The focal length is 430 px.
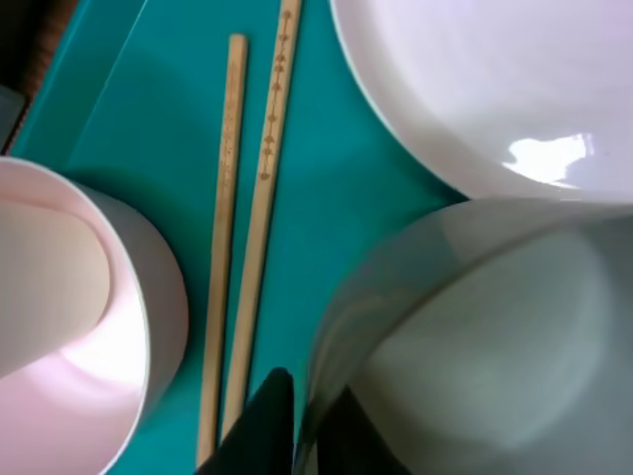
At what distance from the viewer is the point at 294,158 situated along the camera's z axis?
0.540 feet

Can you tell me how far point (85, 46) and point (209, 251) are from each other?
10.0cm

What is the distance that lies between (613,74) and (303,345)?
140mm

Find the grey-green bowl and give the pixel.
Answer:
(518,356)

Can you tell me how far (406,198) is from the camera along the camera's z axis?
6.17 inches

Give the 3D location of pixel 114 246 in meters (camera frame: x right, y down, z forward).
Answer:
(-0.086, 0.004, 0.178)

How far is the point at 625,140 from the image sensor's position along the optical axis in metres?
0.14

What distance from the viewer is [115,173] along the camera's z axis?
18.1cm

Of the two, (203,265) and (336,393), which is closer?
(336,393)

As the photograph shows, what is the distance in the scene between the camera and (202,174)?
0.17 metres

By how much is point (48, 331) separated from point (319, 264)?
9.9 centimetres

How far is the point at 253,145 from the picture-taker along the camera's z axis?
0.549 ft

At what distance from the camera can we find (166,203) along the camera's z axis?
0.18 meters

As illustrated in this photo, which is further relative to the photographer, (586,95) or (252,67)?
(252,67)

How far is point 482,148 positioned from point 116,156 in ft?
0.48

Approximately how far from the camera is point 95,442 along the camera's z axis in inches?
6.17

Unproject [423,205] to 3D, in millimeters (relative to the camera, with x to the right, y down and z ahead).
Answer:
(39, -12, 156)

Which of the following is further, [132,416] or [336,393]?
[132,416]
